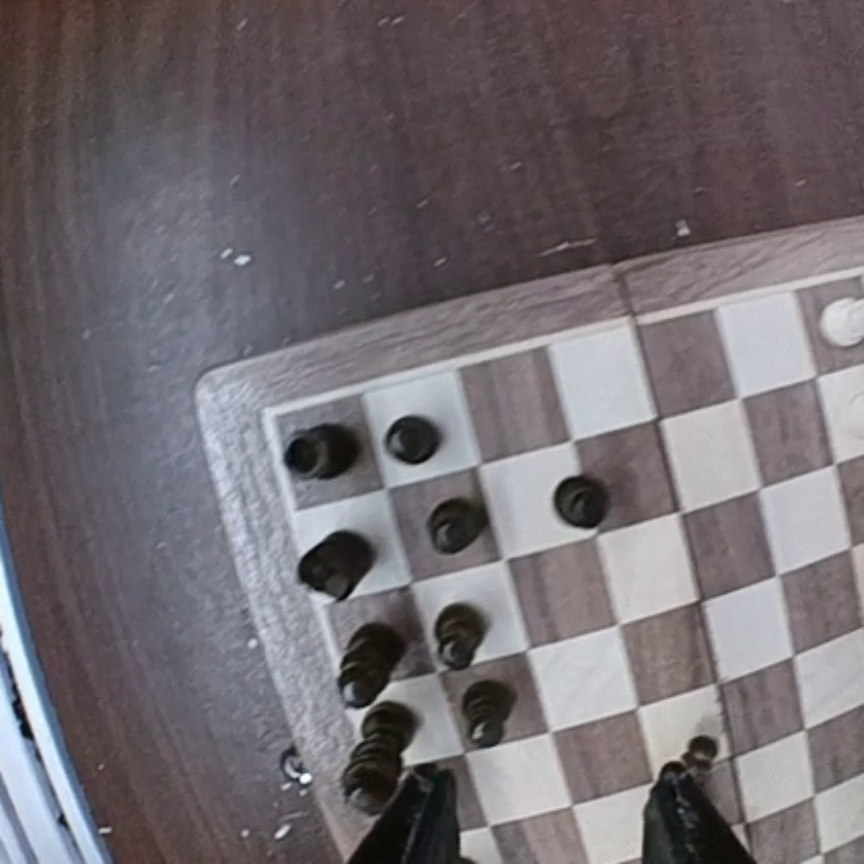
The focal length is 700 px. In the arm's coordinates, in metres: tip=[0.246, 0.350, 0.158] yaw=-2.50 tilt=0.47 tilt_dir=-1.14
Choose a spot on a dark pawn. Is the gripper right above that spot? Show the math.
Dark pawn: at (334, 568)
Going straight down, the gripper lands at: (509, 612)
Offset right in the picture ≈ -0.047 m
Offset up in the picture ≈ 0.020 m
Picture right, in the arm's axes = (cos(yaw), sin(yaw)) = (cos(-2.50), sin(-2.50)) = (-0.801, -0.598)
Picture up, in the arm's axes = (-sin(yaw), cos(yaw)) = (0.598, -0.801)
Move = offset right · picture right + offset up · picture up = -0.047 · (-0.801, -0.598) + 0.020 · (0.598, -0.801) = (0.050, 0.012) m
Goal = tip + move = (0.246, 0.350) + (0.050, 0.012) = (0.296, 0.362) m
Distance to move = √(0.050² + 0.012²) = 0.051 m
Lined up (within 0.02 m)? 0.051 ≥ 0.02, so no
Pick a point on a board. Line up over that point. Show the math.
Board: at (677, 379)
Going straight down, the gripper lands at: (509, 612)
Offset right in the picture ≈ 0.055 m
Offset up in the picture ≈ 0.072 m
Picture right, in the arm's axes = (cos(yaw), sin(yaw)) = (cos(-2.50), sin(-2.50)) = (-0.801, -0.598)
Picture up, in the arm's axes = (-sin(yaw), cos(yaw)) = (0.598, -0.801)
Move = offset right · picture right + offset up · picture up = 0.055 · (-0.801, -0.598) + 0.072 · (0.598, -0.801) = (-0.001, -0.091) m
Goal = tip + move = (0.246, 0.350) + (-0.001, -0.091) = (0.245, 0.259) m
Distance to move = √((-0.001)² + (-0.091)²) = 0.091 m
Lined up to begin with (within 0.02 m)? 0.091 ≥ 0.02, so no
